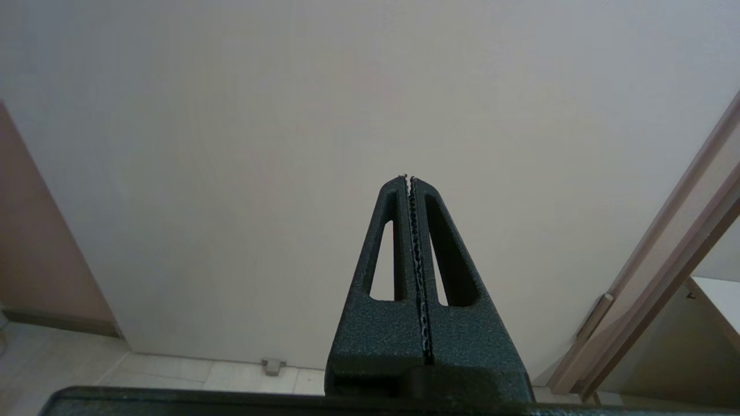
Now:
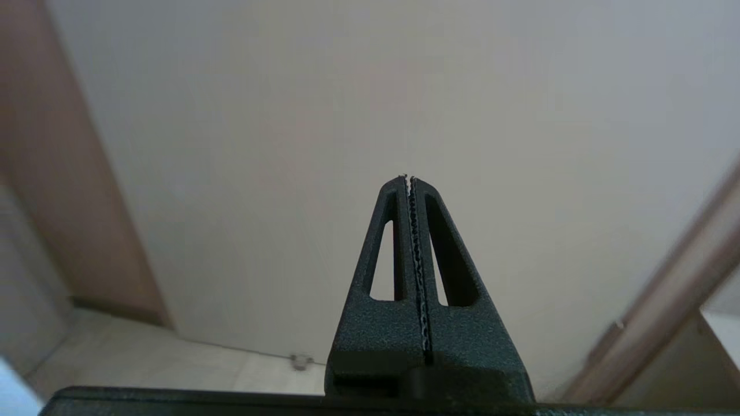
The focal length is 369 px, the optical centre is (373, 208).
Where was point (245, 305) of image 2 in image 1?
[207, 305]
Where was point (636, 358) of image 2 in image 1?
[626, 332]
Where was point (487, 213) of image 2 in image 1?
[468, 182]
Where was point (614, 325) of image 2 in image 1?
[602, 298]
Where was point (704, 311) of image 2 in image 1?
[694, 275]
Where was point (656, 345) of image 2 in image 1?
[646, 316]
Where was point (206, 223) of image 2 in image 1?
[153, 212]
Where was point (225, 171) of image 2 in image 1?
[170, 148]
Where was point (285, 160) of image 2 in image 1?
[239, 131]
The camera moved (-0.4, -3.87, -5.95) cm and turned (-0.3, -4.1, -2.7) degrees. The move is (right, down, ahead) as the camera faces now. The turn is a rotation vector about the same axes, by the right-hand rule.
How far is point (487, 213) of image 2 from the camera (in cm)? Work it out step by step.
Match in image 1: (468, 182)
Lens distortion: small
With the camera's turn undone = (468, 182) rotated by (0.3, 4.1, 2.7) degrees = (498, 185)
Disparity in y = 185 - 213 = -28 px
Pixels from centre = 185 - 208 = -23 px
Depth = (focal length * move down - pixels from centre * move ahead) / disparity = (369 * (-3.87) - (-23) * (-5.95)) / (-28) = (-1428.03 - 136.85) / (-28) = -1564.88 / (-28) = 55.9 cm
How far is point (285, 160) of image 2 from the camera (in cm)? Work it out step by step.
Match in image 1: (239, 131)
Lens distortion: small
With the camera's turn undone = (239, 131) rotated by (0.3, 4.1, 2.7) degrees = (272, 125)
Disparity in y = 125 - 160 = -35 px
Pixels from centre = 125 - 208 = -83 px
Depth = (focal length * move down - pixels from centre * move ahead) / disparity = (369 * (-3.87) - (-83) * (-5.95)) / (-35) = (-1428.03 - 493.85) / (-35) = -1921.88 / (-35) = 54.9 cm
